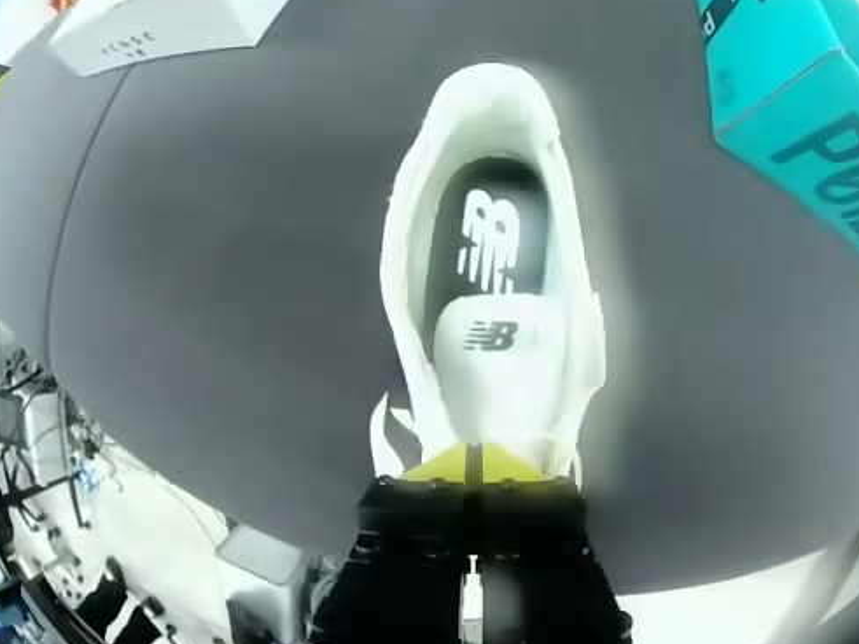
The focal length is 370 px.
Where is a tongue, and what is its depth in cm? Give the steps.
Pixel: (497, 342)
Edge pixels: (435, 365), (558, 385)
Apparent span = √((558 - 435)² + (385 - 365)²) = 125 px
True span ≈ 4.6 cm
Depth = focal length × true span / apparent span = 370 × 4.6 / 125 = 13.6 cm
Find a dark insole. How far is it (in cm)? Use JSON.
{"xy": [494, 216], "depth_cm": 17.0}
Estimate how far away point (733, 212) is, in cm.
24.4
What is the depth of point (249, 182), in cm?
21.5
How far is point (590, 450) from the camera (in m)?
0.225
